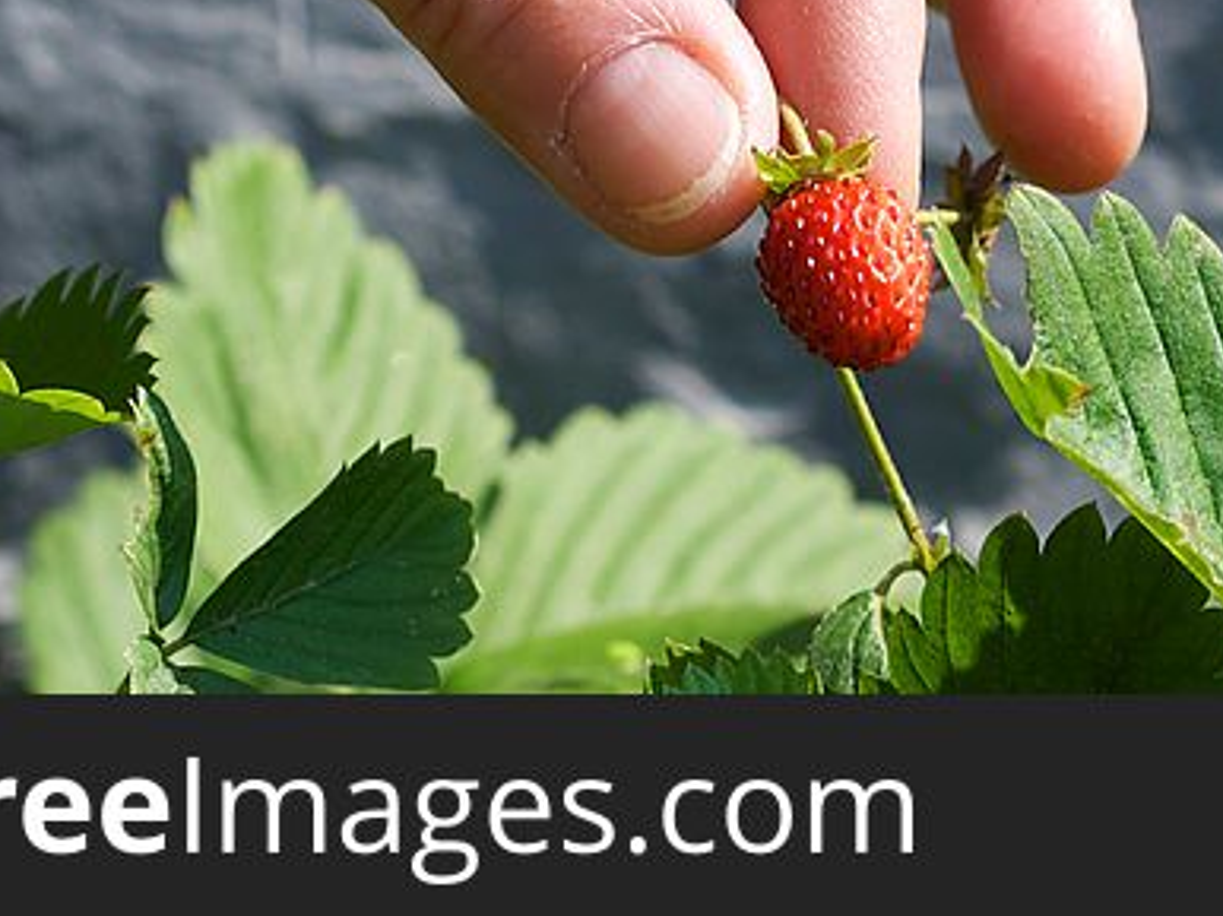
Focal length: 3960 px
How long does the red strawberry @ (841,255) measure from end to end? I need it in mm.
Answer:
22
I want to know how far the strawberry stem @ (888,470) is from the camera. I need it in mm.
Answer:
308
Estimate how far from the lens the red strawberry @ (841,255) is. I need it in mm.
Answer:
348
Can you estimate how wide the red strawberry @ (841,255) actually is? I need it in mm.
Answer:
15
